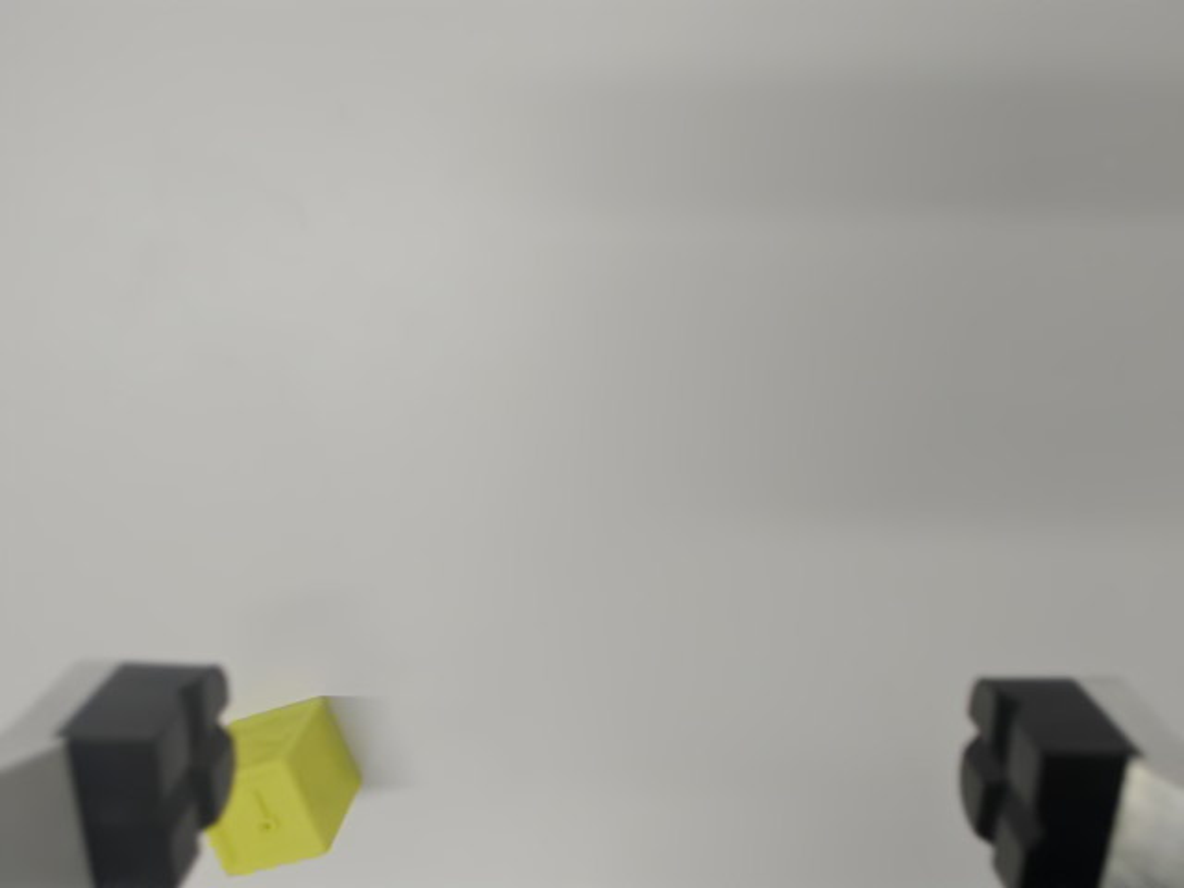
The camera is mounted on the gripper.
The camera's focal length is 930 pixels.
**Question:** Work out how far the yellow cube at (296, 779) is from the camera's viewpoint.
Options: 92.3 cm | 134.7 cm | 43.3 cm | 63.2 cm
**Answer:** 43.3 cm

